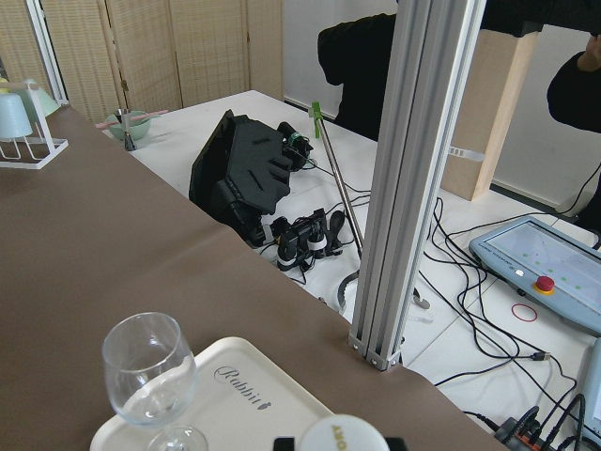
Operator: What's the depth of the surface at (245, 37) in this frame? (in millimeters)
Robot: 2283mm
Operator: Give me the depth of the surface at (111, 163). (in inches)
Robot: 40in
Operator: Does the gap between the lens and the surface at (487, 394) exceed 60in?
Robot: No
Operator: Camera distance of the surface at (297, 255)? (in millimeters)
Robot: 848mm
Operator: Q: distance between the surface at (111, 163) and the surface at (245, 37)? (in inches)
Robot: 60in
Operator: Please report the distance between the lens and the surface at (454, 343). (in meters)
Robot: 0.74m
